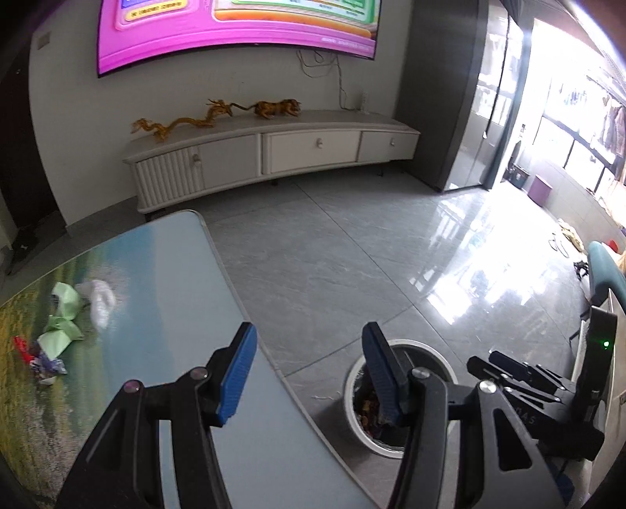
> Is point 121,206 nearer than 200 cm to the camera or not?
yes
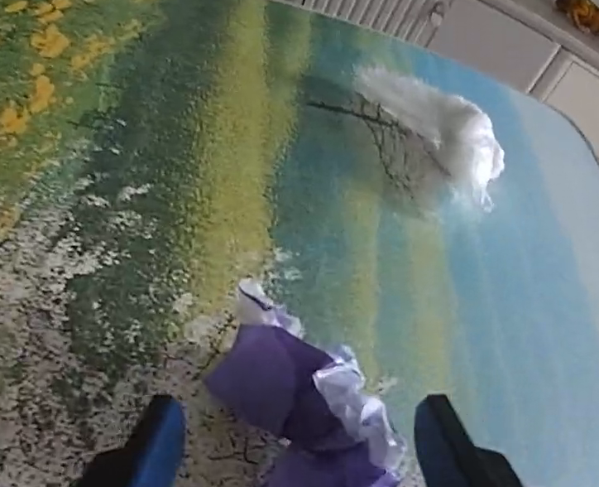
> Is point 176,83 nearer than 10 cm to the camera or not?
no
